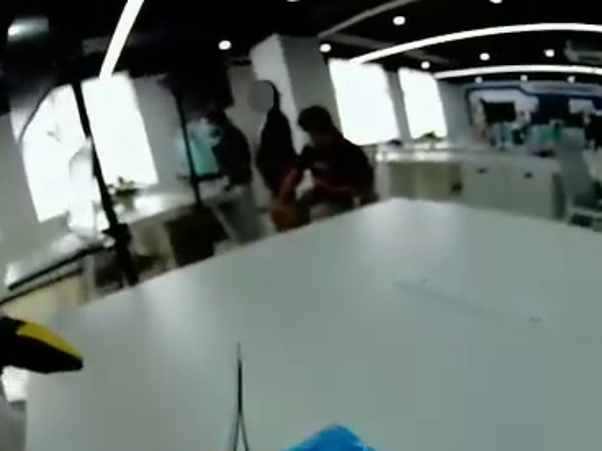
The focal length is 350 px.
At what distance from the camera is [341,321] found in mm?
455

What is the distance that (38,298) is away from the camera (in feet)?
9.967

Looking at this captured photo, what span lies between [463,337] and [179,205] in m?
2.038

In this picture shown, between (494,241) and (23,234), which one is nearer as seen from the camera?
(494,241)

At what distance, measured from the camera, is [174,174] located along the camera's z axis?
422.0 cm

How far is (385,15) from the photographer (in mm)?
3885

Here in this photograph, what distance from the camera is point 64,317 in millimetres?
587

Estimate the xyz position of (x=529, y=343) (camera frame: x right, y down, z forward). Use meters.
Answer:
(0.282, 0.122, 0.333)

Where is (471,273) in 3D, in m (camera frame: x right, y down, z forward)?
(0.299, 0.069, 0.545)

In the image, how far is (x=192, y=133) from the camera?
1935mm

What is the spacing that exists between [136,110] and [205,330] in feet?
13.853

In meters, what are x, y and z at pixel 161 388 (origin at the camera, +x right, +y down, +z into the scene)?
(-0.159, 0.186, 0.342)

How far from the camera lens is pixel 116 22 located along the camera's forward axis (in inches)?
104.19

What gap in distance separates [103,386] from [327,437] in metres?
0.314

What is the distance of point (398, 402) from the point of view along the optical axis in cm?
28.7

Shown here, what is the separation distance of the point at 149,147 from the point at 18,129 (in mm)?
3493

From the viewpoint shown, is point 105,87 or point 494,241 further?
point 105,87

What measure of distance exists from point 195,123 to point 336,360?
1863 mm

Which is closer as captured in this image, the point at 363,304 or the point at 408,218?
the point at 363,304

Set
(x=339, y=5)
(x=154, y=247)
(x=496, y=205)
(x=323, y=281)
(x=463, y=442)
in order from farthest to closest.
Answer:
(x=339, y=5) → (x=154, y=247) → (x=496, y=205) → (x=323, y=281) → (x=463, y=442)

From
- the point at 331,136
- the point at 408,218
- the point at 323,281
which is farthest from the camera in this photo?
the point at 331,136

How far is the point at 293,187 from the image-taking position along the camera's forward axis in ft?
7.787

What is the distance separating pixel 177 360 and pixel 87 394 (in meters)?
0.130
